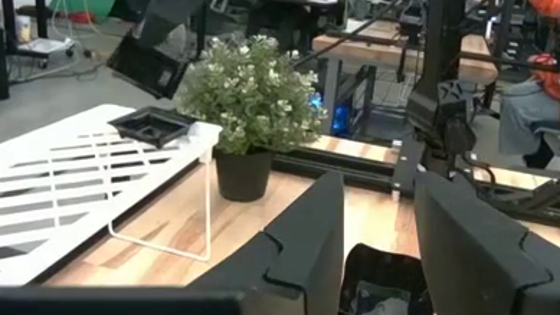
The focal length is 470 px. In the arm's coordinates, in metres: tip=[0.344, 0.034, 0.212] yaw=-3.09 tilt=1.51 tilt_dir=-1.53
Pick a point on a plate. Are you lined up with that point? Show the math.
Plate: pixel (383, 292)
Spot straight below the gripper: below the image
Gap right in the image: about 0.044 m
Gap up in the image: about 0.252 m
Image right, in the arm's axes = (cos(yaw), sin(yaw)) = (cos(-3.09), sin(-3.09)) = (-0.999, -0.052)
Image up, in the arm's axes = (-sin(yaw), cos(yaw)) = (0.052, -0.999)
Move = gap right * image right + gap up * image up = 0.044 * (-0.999, -0.052) + 0.252 * (0.052, -0.999) = (-0.031, -0.254) m
Target = tip + move = (0.344, 0.034) + (-0.031, -0.254) = (0.313, -0.220) m
Distance to move = sqrt((-0.031)^2 + (-0.254)^2) = 0.256 m
Lined up (within 0.02 m)? 0.256 >= 0.02, so no
